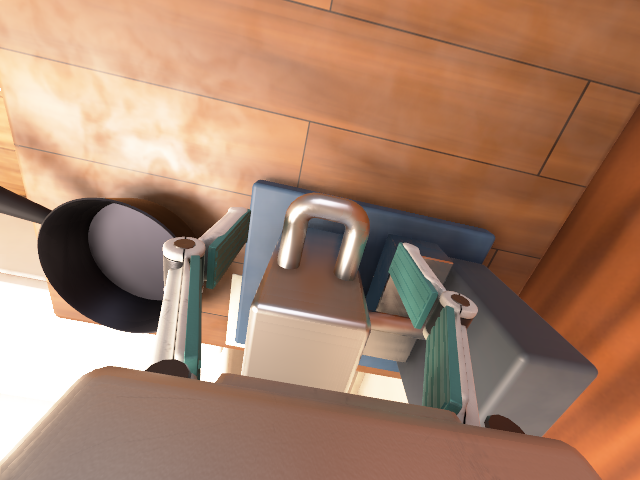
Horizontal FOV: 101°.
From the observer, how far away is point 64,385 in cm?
148.4

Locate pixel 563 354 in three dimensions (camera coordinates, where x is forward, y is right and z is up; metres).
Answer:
(0.158, 0.144, -0.068)

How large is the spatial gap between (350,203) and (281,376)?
0.367 feet

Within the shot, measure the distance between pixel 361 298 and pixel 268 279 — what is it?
58mm

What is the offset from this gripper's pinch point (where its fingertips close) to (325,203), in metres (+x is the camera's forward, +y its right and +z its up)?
(-0.012, 0.002, 0.028)

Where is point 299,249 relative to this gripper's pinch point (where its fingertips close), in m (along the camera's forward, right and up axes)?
(0.002, -0.015, 0.000)

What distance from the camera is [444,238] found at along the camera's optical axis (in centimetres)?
25.8

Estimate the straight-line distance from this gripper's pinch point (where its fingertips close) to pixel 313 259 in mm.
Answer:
27

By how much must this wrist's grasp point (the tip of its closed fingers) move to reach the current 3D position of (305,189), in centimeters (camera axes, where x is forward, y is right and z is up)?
(8.6, -1.6, 5.6)

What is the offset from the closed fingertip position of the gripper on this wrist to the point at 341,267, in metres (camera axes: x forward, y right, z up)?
(0.005, 0.013, -0.012)

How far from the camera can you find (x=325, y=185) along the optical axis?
0.26 metres

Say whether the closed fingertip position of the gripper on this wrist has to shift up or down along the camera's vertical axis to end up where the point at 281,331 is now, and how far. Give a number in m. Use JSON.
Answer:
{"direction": "down", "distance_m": 0.043}

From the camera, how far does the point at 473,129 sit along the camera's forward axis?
239 mm

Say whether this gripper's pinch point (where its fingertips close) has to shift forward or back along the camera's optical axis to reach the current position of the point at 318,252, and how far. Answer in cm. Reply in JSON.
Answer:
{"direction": "forward", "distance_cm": 3.7}

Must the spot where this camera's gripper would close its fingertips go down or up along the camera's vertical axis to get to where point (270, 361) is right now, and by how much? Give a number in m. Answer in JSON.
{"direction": "down", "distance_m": 0.064}

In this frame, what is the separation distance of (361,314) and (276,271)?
0.06 meters

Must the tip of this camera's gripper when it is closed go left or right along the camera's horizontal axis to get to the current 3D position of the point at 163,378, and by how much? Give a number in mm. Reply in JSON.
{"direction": "left", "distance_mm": 29}

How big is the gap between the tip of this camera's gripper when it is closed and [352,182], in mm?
112

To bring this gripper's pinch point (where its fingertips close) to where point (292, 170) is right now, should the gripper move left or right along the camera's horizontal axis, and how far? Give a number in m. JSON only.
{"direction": "left", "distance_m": 0.028}

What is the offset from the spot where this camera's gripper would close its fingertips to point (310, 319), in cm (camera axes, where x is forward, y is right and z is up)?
(-3.0, -0.7, -3.6)
